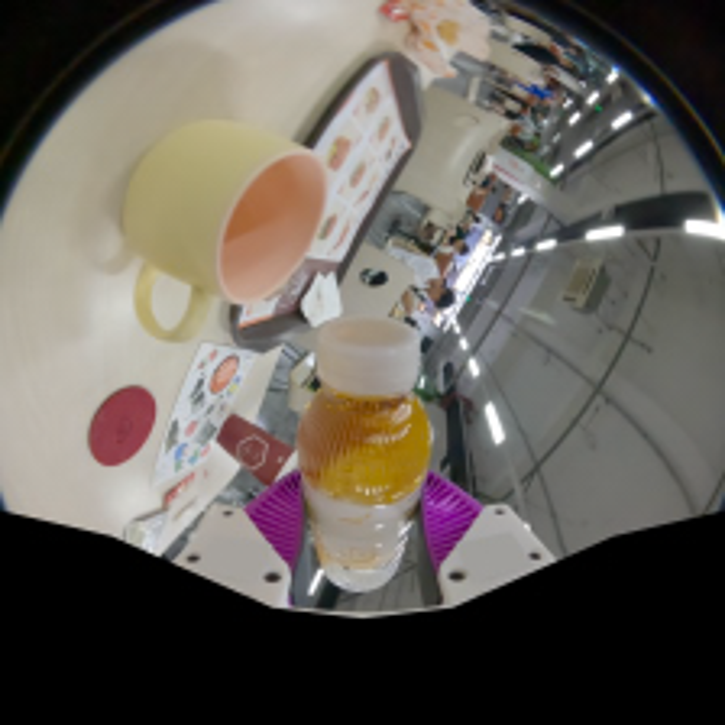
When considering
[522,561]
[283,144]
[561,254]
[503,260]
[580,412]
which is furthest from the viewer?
[503,260]

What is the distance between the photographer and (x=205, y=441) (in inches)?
14.69

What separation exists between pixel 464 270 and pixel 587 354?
460.7cm

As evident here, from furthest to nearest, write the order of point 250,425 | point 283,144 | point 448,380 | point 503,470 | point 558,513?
point 448,380 > point 503,470 > point 558,513 > point 250,425 > point 283,144

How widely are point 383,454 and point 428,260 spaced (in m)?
2.549

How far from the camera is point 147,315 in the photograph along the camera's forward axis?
0.412ft

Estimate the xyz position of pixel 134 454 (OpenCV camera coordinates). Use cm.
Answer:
(-23.5, 9.6, 20.4)

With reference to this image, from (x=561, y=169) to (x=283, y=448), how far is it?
793.1 cm

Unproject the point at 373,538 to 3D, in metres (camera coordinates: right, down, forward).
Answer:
(0.005, 0.080, 0.109)

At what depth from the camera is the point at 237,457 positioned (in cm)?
40.0

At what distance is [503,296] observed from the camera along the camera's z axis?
23.590 feet

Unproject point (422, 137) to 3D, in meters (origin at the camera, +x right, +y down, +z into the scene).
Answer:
(0.147, -0.554, 0.520)

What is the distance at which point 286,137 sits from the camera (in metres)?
0.181

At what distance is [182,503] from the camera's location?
0.375 meters

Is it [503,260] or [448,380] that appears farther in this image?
[448,380]

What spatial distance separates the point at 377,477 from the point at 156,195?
0.152 meters

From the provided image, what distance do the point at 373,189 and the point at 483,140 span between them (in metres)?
0.411

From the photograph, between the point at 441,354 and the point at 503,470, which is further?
the point at 441,354

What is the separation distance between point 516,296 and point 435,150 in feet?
23.311

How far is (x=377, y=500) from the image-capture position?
0.095 m

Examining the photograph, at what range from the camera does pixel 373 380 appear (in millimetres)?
86

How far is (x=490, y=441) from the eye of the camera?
16.984 ft

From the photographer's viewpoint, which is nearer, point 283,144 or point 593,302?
point 283,144
